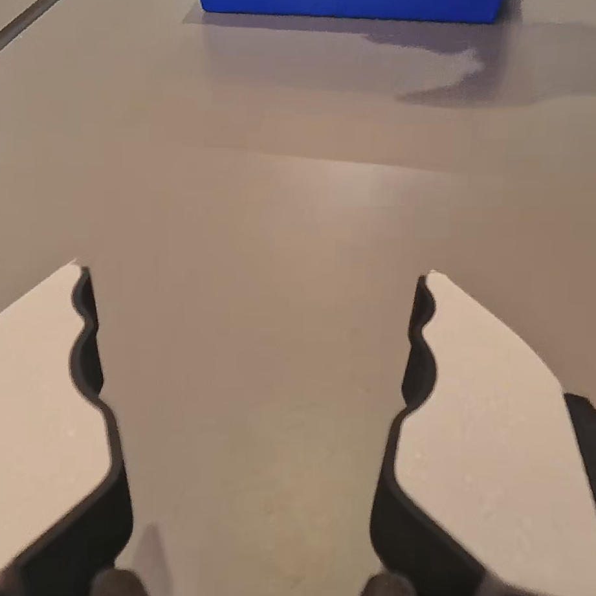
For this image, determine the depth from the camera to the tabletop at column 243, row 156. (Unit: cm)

35.4

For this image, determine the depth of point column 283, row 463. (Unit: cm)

21.8

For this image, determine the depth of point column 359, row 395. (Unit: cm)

23.9

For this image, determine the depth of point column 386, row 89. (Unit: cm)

40.4

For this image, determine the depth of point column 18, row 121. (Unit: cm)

38.9

